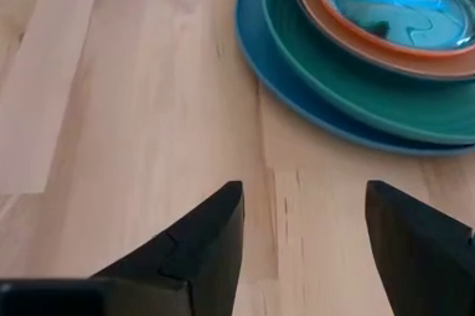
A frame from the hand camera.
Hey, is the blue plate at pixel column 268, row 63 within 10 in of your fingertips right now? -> Yes.
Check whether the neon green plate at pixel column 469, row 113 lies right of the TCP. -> Yes.
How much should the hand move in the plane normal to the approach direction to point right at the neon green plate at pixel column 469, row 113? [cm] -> right 13.6 / down 4.1
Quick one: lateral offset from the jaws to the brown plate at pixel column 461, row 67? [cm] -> right 13.2
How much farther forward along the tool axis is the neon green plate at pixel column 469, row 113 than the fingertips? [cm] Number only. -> 18.6
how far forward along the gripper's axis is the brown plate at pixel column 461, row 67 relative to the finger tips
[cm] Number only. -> 20.2
